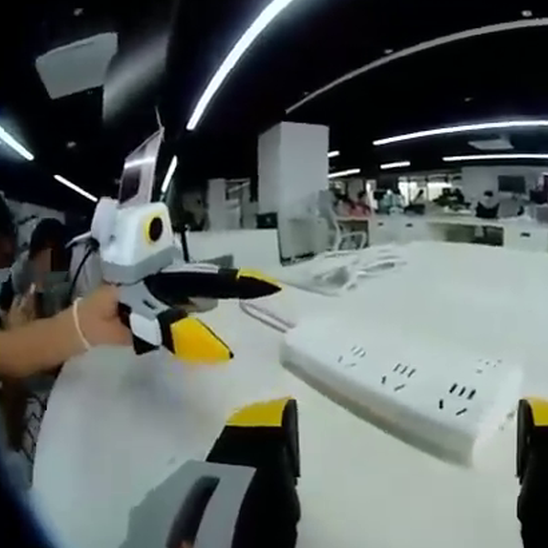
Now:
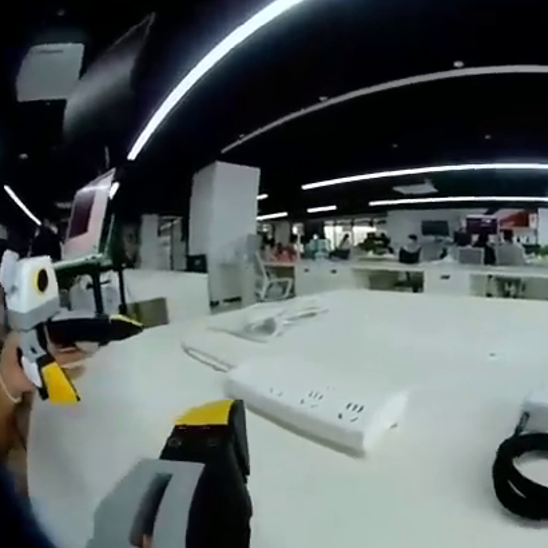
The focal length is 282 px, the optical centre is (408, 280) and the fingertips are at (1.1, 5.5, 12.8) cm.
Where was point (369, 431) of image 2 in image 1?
[483, 429]
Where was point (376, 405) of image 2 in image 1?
[491, 390]
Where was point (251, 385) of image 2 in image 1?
[315, 352]
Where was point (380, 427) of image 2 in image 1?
[495, 421]
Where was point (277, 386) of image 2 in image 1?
[348, 355]
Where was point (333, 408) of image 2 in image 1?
[431, 391]
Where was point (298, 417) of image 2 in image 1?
[379, 401]
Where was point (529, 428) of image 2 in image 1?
out of view
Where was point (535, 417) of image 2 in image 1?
out of view
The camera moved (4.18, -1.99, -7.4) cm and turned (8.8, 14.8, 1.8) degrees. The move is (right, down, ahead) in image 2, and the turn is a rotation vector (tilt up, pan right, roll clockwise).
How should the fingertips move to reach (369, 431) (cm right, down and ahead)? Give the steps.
In image 1: (483, 429)
Lens distortion: too large to triangulate
Estimated depth ≈ 20.6 cm
Right of the camera ≈ -3.2 cm
Down from the camera ≈ 12.4 cm
From the fingertips = (right, down, depth) − fingertips = (-3.2, 12.4, 20.6) − (1.1, 5.5, 12.8) = (-4.3, 6.9, 7.8) cm
Would closing now pinch that exact spot? no
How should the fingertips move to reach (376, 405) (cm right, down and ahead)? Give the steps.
In image 1: (491, 390)
Lens distortion: too large to triangulate
Estimated depth ≈ 23.0 cm
Right of the camera ≈ -2.9 cm
Down from the camera ≈ 11.1 cm
From the fingertips = (right, down, depth) − fingertips = (-2.9, 11.1, 23.0) − (1.1, 5.5, 12.8) = (-4.0, 5.6, 10.2) cm
Would closing now pinch that exact spot? no
